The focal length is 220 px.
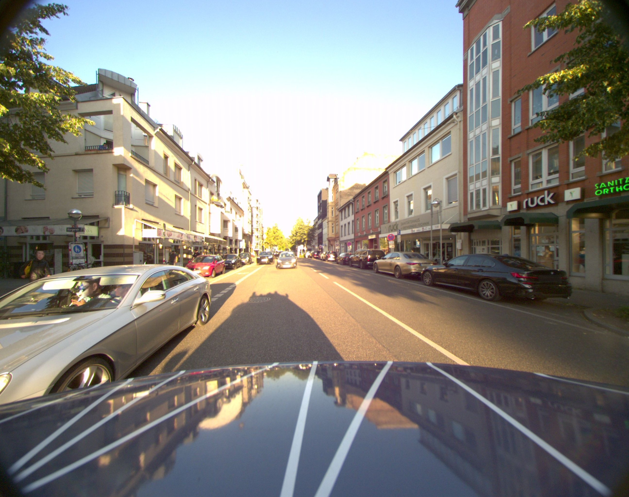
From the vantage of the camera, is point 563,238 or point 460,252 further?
point 460,252

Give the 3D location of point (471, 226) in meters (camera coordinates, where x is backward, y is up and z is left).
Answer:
(-11.10, 1.23, -7.82)

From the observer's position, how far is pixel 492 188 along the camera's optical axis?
11059mm

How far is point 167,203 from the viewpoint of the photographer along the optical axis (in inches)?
686

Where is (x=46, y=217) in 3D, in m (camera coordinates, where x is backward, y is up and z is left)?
(-13.30, 1.99, 16.19)

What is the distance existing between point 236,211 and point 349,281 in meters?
36.2

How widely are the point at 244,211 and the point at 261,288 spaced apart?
41414 mm

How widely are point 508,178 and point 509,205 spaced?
1.36 meters

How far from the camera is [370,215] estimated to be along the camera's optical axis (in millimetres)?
28834

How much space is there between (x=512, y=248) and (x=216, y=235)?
2990 cm

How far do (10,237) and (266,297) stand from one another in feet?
51.4

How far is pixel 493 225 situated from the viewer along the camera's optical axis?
10840 millimetres

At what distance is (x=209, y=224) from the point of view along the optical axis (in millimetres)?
27062

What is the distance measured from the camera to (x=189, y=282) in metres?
4.61

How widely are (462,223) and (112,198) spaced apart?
68.1ft

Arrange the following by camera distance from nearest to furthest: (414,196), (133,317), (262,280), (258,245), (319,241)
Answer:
1. (133,317)
2. (262,280)
3. (414,196)
4. (258,245)
5. (319,241)

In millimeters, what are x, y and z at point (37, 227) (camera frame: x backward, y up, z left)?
(-11814, 1223, 14882)

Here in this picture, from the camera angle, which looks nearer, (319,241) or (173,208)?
(173,208)

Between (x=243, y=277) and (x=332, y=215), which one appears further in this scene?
(x=332, y=215)

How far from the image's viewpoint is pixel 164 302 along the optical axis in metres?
3.44

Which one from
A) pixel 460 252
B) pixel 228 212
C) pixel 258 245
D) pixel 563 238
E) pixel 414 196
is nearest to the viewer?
pixel 563 238

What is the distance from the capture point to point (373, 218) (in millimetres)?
27194

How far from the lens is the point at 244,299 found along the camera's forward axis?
7.64 meters
